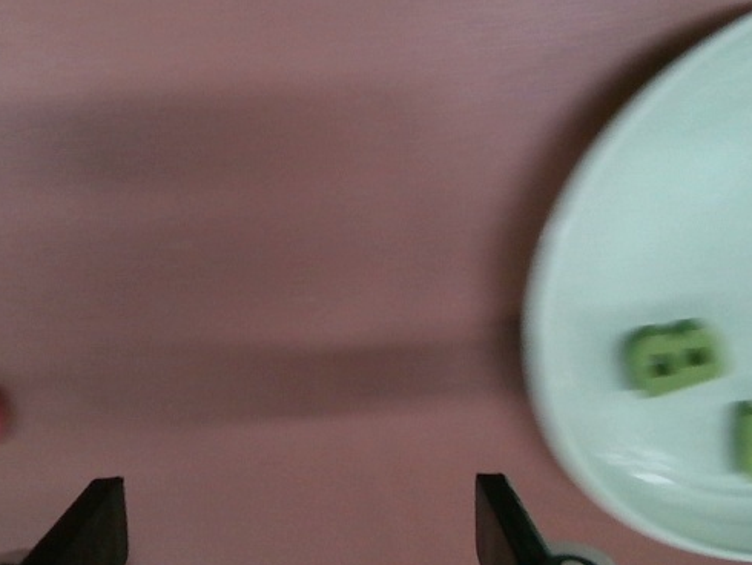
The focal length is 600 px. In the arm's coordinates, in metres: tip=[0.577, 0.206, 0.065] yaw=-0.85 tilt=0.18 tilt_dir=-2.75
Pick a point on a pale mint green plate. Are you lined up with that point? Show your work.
Pale mint green plate: pixel (692, 212)
Going straight down, the gripper lands at: (319, 376)
Offset right in the image ≈ 0.128 m
Offset up in the image ≈ 0.064 m
Image right, in the arm's axes = (cos(yaw), sin(yaw)) = (cos(-0.85), sin(-0.85)) = (0.660, -0.751)
Image up, in the arm's axes = (-sin(yaw), cos(yaw)) = (0.751, 0.660)
Move = offset right × image right + offset up × image up = 0.128 × (0.660, -0.751) + 0.064 × (0.751, 0.660) = (0.133, -0.054) m
New position = tip + move = (0.577, 0.206) + (0.133, -0.054) = (0.710, 0.152) m
Distance to move = √(0.133² + (-0.054)²) = 0.144 m
Lined up (within 0.02 m)? 0.144 ≥ 0.02, so no
